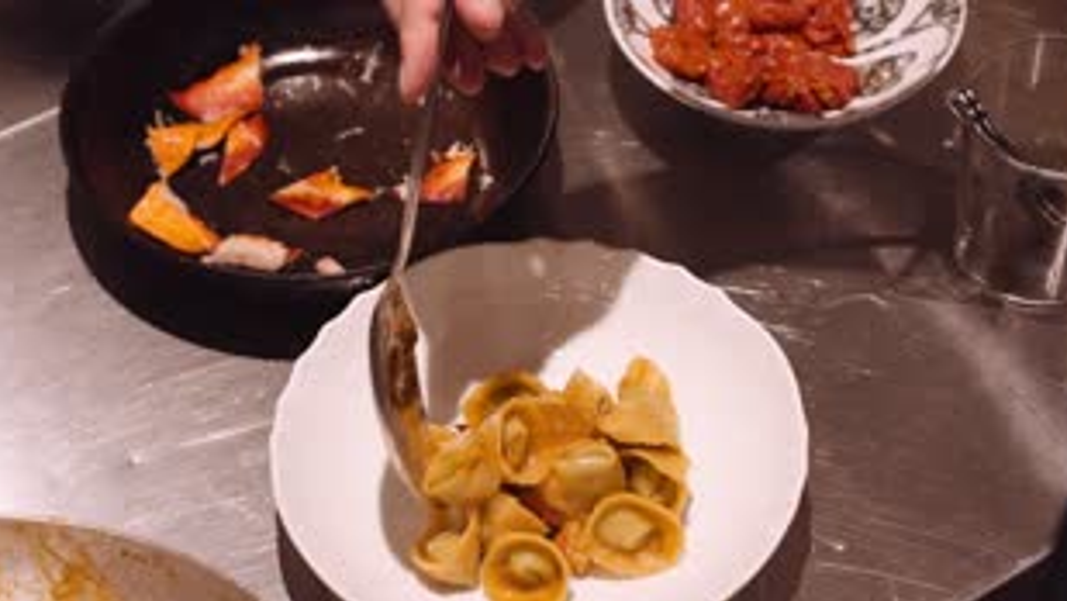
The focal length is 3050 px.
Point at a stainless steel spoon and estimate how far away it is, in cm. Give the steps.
Pixel: (402, 312)
Edge pixels: (409, 488), (443, 5)
Span in pixels = sqrt((443 - 409)^2 + (488 - 5)^2) = 484 px
Actual span ≈ 21.7 cm
Depth = focal length * actual span / span in pixels = 3050 * 21.7 / 484 = 136.7 cm
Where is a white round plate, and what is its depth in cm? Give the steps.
Pixel: (547, 340)
Edge pixels: (277, 471), (795, 409)
Span in pixels = sqrt((795 - 277)^2 + (471 - 409)^2) = 522 px
Actual span ≈ 23.7 cm
Depth = focal length * actual span / span in pixels = 3050 * 23.7 / 522 = 138.5 cm
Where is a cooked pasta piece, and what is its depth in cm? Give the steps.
Pixel: (630, 537)
Edge pixels: (585, 530), (681, 544)
Span in pixels = sqrt((681 - 585)^2 + (544 - 530)^2) = 97 px
Actual span ≈ 4.3 cm
Depth = focal length * actual span / span in pixels = 3050 * 4.3 / 97 = 135.2 cm
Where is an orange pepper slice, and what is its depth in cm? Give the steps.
Pixel: (319, 195)
Edge pixels: (271, 198), (371, 191)
Span in pixels = sqrt((371 - 271)^2 + (198 - 191)^2) = 100 px
Actual span ≈ 5.0 cm
Depth = focal length * actual span / span in pixels = 3050 * 5.0 / 100 = 152.5 cm
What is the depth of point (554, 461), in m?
1.357
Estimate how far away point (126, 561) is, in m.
1.283
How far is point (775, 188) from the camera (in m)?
1.573
